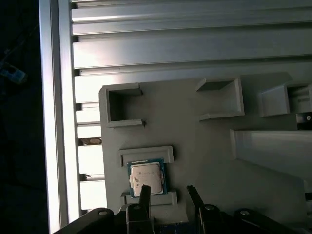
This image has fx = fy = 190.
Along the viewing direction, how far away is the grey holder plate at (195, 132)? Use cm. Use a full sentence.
The estimated depth of the grey holder plate at (195, 132) from the camera is 21.1 cm.
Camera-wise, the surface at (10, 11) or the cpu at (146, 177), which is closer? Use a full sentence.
Of the surface at (10, 11) and the cpu at (146, 177), nearest the camera position is the cpu at (146, 177).
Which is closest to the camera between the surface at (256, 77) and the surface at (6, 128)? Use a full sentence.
Between the surface at (256, 77) and the surface at (6, 128), the one more in the foreground is the surface at (256, 77).
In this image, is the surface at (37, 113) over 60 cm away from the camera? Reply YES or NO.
YES
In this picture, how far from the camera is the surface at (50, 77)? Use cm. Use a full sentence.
In camera coordinates, the surface at (50, 77) has a depth of 21.9 cm.
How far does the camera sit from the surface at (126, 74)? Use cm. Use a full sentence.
The depth of the surface at (126, 74) is 22.1 cm.
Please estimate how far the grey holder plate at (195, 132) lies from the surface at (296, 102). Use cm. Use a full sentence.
The estimated distance from the surface at (296, 102) to the grey holder plate at (195, 132) is 10.6 cm.
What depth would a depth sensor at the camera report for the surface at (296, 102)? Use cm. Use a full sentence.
From the lens, the surface at (296, 102) is about 19.2 cm away.
